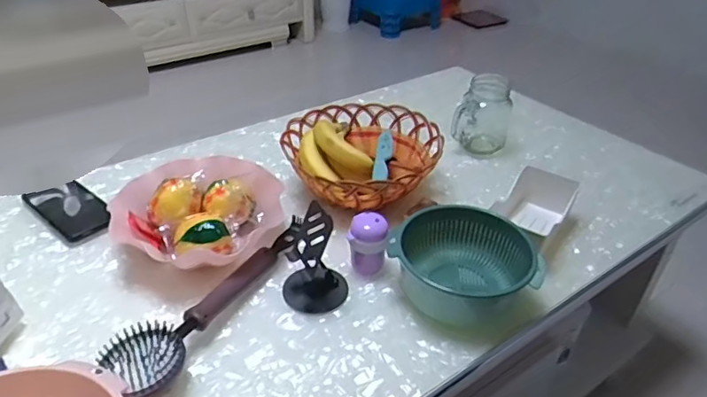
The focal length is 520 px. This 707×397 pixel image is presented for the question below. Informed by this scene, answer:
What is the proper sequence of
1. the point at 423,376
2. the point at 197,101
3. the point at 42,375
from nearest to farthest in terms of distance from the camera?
the point at 42,375
the point at 423,376
the point at 197,101

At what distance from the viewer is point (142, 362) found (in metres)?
0.516

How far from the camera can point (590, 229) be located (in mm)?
763

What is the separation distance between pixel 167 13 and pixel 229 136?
4.784 feet

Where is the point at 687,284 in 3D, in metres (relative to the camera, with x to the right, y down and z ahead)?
(0.748, 0.191, 1.166)

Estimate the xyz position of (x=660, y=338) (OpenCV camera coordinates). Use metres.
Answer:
(0.689, 0.315, 1.170)

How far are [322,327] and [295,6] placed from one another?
7.322 ft

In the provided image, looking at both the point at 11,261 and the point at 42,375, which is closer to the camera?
the point at 42,375

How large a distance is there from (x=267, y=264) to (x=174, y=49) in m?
1.874

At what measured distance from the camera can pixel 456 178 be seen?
0.893 m

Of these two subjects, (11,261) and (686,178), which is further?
(686,178)

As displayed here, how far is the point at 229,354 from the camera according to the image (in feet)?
1.917

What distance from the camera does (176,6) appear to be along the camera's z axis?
2189mm

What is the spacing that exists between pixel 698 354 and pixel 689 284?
0.490 feet

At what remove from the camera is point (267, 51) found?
2.663m

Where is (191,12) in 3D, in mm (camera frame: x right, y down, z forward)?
(-711, -817, 2293)

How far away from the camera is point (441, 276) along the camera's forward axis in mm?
673

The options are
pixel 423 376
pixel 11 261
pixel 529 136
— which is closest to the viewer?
pixel 423 376

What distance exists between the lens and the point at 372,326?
0.621 metres

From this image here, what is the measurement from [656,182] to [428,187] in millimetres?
361

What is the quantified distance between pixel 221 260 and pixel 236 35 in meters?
2.053

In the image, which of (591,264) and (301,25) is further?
(301,25)

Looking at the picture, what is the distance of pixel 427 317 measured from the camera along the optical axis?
626mm
